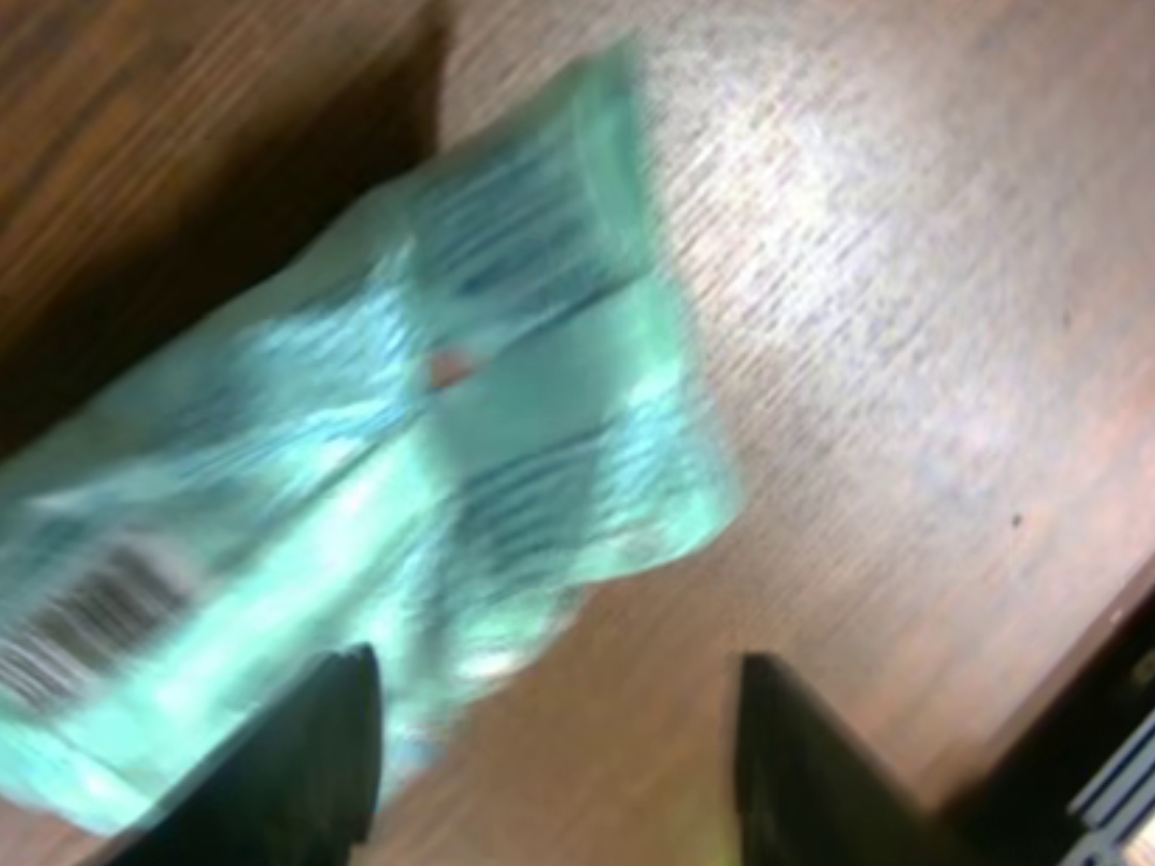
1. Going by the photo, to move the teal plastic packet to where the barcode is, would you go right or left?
Left.
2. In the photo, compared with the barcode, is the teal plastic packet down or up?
Up.
